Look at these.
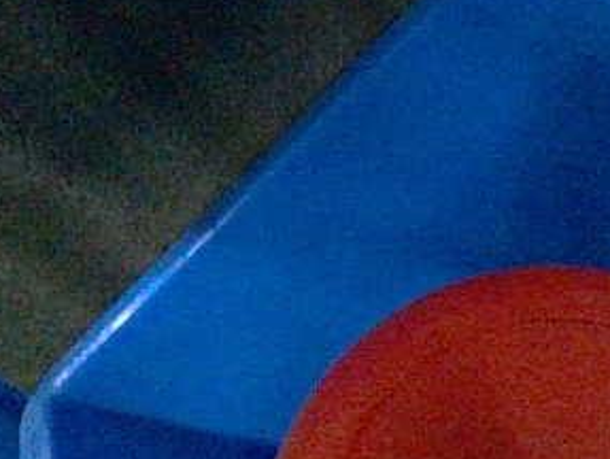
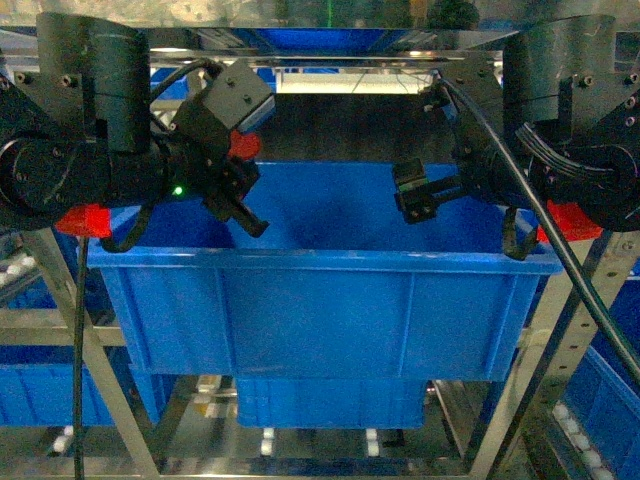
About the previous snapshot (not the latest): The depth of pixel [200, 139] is 0.354 m.
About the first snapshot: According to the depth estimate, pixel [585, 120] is 0.347 m from the camera.
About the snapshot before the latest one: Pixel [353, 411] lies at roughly 0.064 m from the camera.
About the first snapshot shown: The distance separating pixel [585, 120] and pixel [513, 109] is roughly 0.038 m.
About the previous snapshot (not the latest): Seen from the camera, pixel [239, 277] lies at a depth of 0.323 m.
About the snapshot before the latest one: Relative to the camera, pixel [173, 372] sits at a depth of 0.330 m.
